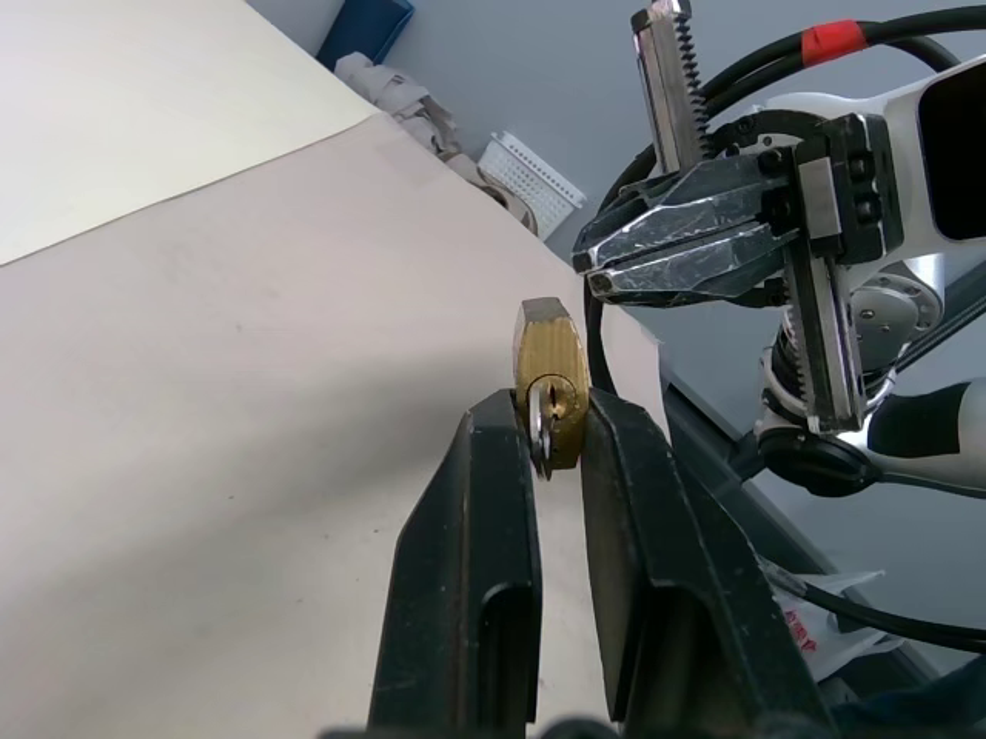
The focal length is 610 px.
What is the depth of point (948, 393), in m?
0.30
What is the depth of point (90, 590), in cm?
17.7
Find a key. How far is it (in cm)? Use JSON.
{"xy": [538, 428], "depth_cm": 9.1}
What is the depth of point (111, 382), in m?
0.23
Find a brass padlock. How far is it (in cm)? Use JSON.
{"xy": [550, 374], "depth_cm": 9.5}
